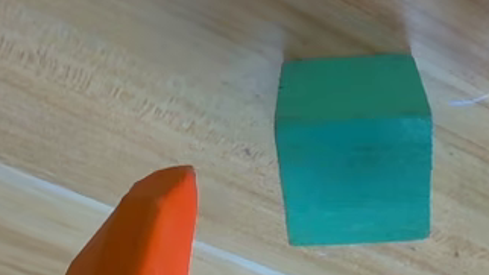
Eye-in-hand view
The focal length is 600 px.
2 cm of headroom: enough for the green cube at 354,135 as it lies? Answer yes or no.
no
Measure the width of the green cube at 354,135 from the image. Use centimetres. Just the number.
3.9
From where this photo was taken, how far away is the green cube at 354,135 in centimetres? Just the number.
15.2
